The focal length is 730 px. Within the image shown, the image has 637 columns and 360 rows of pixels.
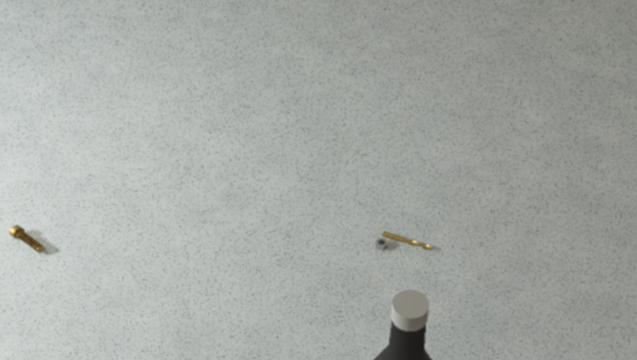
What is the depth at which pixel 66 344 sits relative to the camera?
937mm

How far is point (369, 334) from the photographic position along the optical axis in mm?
935

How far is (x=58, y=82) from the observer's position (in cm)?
139.3

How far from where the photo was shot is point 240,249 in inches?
41.57

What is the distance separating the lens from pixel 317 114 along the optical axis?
130.4 cm

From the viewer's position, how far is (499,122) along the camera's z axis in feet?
4.187
